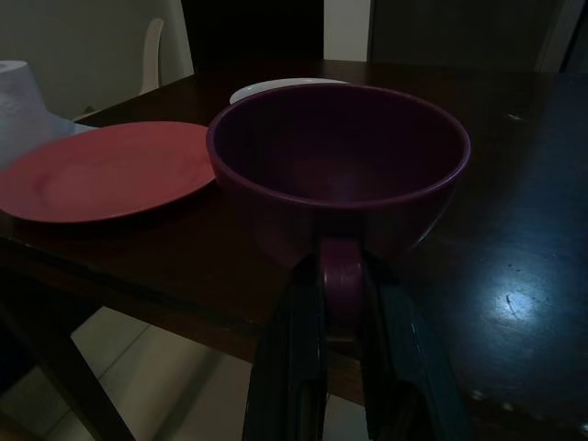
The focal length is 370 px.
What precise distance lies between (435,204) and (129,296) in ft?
0.747

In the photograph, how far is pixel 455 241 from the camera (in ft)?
0.903

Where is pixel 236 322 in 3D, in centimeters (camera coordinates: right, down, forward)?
(-3.6, 6.5, 22.6)

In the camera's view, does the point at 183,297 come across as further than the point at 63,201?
No

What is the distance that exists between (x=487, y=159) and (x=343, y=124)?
268 mm

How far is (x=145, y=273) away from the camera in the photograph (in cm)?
26.0

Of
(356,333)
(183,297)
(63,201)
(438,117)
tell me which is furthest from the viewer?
(63,201)

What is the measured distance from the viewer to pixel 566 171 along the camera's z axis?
0.361m

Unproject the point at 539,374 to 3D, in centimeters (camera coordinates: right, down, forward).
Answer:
(12.3, 8.0, 18.5)

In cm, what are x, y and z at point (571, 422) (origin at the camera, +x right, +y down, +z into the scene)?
(12.4, 9.3, 16.6)

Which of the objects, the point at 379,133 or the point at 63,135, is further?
the point at 63,135

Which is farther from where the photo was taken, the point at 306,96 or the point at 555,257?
the point at 555,257

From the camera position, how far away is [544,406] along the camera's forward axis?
0.172 m

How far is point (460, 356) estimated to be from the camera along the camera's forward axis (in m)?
0.194

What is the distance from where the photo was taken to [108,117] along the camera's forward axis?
1.767ft

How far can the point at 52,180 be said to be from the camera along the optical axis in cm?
36.8

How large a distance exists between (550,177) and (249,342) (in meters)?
0.319

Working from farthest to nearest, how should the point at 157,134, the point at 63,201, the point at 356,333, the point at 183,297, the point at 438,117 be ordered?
the point at 157,134
the point at 63,201
the point at 183,297
the point at 438,117
the point at 356,333

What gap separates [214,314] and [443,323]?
13.8cm

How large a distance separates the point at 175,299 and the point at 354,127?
0.158 m

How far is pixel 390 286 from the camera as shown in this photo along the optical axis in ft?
0.279

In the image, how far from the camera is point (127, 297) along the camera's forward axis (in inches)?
10.43

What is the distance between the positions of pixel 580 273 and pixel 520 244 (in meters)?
0.039
